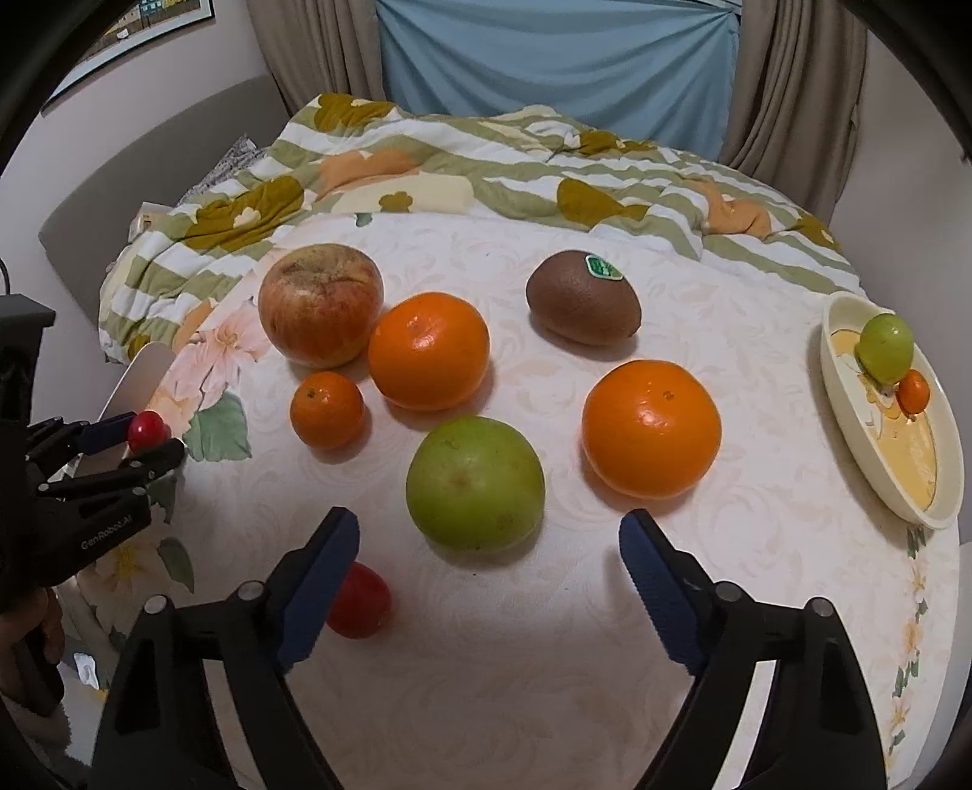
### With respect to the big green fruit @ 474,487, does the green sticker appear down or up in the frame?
Up

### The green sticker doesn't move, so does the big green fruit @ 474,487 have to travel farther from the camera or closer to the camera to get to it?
Farther

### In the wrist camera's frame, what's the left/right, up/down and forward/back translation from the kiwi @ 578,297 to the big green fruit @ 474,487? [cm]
4.9 centimeters to the left, 8.1 centimeters down, 5.8 centimeters back

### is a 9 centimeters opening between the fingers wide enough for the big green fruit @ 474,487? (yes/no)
Yes

